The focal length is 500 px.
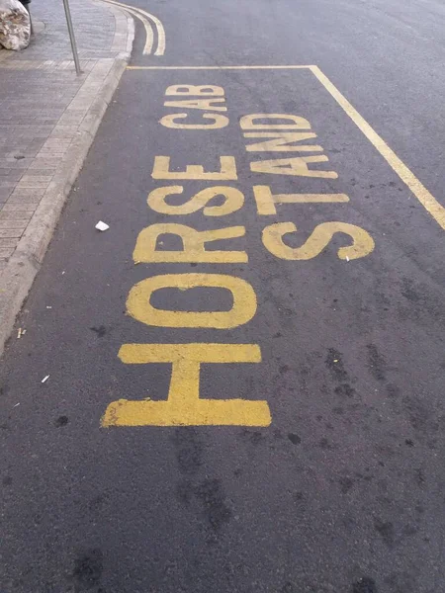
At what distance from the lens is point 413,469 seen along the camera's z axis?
271 centimetres

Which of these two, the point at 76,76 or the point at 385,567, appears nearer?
the point at 385,567

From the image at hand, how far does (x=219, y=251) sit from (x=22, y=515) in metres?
2.61

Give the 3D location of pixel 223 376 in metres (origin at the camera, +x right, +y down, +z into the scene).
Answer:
(0.01, 0.52, 3.25)

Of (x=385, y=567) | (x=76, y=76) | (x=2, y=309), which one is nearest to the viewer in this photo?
(x=385, y=567)

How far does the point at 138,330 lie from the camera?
3576 millimetres

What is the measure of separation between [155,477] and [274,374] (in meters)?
1.03

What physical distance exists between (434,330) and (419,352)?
29 centimetres

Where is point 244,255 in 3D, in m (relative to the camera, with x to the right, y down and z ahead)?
(0.20, -0.36, 4.37)

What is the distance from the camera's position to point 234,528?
2.45 m

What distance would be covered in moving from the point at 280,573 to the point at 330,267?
8.44 feet

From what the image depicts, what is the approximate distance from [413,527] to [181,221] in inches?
130

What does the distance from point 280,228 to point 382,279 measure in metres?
1.12

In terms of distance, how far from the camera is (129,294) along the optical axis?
3.92 m

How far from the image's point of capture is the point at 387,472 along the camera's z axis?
8.84 ft

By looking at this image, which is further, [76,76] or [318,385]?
[76,76]

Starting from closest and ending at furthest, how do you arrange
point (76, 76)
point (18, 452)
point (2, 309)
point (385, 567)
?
point (385, 567) → point (18, 452) → point (2, 309) → point (76, 76)

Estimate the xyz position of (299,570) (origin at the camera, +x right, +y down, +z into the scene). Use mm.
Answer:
(354, 1268, 2303)

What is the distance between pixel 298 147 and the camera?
641 cm

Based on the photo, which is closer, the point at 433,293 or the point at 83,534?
the point at 83,534

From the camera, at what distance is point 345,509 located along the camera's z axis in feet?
8.30

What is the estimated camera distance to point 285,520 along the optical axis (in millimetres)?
2484

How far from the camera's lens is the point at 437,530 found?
2.44 meters
